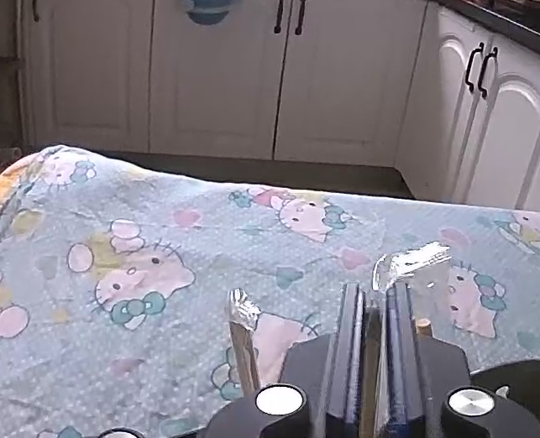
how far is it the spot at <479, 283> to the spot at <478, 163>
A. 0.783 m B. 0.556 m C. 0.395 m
A
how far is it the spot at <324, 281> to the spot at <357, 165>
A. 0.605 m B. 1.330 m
B
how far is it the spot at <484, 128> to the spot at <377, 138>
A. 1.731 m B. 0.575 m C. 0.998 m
B
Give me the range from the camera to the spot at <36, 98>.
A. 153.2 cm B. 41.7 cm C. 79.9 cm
A
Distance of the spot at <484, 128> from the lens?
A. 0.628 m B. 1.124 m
B
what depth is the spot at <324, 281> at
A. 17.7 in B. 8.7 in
A
